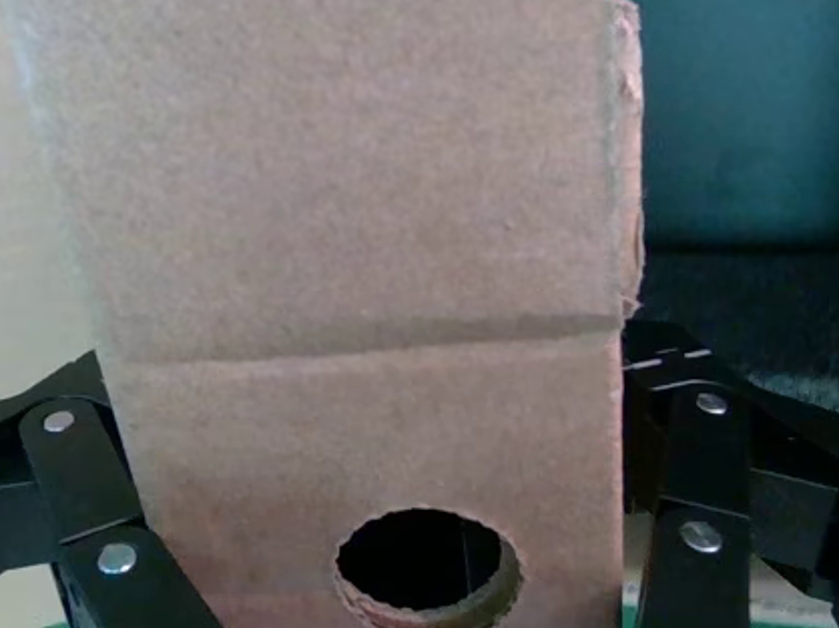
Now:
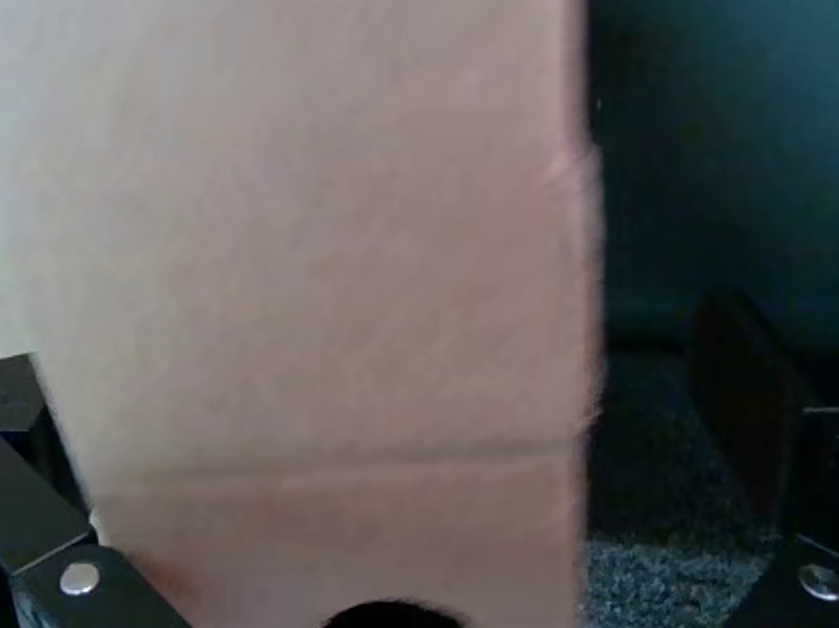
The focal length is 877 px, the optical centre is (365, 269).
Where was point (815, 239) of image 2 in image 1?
[704, 148]
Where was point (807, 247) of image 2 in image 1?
[698, 155]
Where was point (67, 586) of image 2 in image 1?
on the gripper
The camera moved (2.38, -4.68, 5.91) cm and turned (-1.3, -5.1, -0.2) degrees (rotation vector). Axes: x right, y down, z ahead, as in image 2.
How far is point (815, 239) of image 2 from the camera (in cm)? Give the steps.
Same point in image 1: (704, 148)
Lens distortion: small
With the camera's turn undone = (704, 148) rotated by (1.3, 5.1, 0.2) degrees = (799, 124)
Shift in y = 124 − 239 = -115 px
Pixels from centre = 124 − 269 = -145 px
Depth = (focal length × move down − pixels from centre × move ahead) ÷ shift = (877 × (-4.68) − (-145) × 5.91) ÷ (-115) = (-4104.36 − (-856.95)) ÷ (-115) = -3247.41 ÷ (-115) = 28.2 cm
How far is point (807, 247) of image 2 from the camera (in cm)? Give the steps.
Same point in image 1: (698, 155)
Lens distortion: small
With the camera's turn undone = (698, 155) rotated by (1.3, 5.1, 0.2) degrees = (792, 131)
Shift in y = 131 − 247 = -116 px
Pixels from centre = 131 − 269 = -138 px
Depth = (focal length × move down − pixels from centre × move ahead) ÷ shift = (877 × (-4.68) − (-138) × 5.91) ÷ (-116) = (-4104.36 − (-815.58)) ÷ (-116) = -3288.78 ÷ (-116) = 28.4 cm
